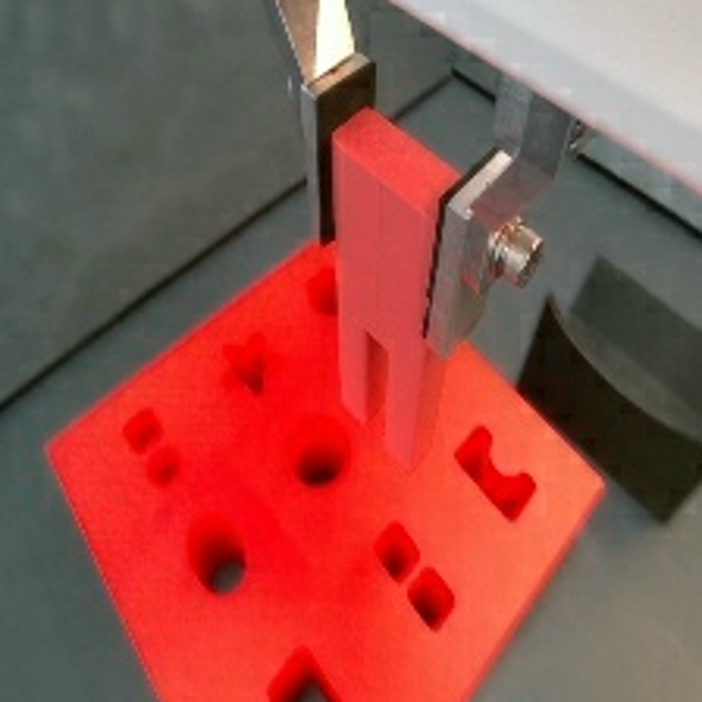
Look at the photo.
range to the big red block seen at <220, 512> ... 26.3 cm.
measured distance pixel <647, 177> to pixel <242, 587> ... 45.7 cm.
